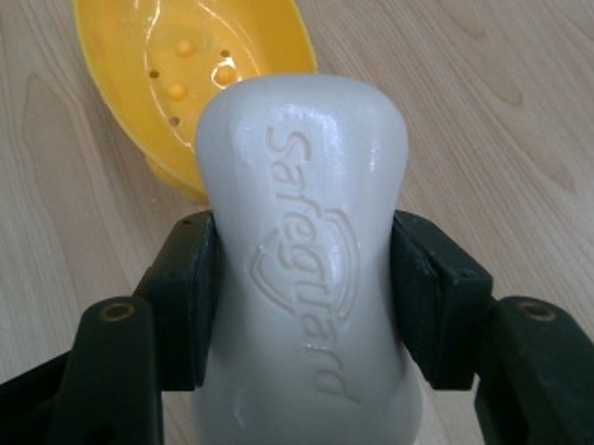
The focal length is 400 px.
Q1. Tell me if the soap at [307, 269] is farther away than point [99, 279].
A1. no

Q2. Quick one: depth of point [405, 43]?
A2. about 21.4 centimeters

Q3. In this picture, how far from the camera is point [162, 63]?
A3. about 16.3 centimeters

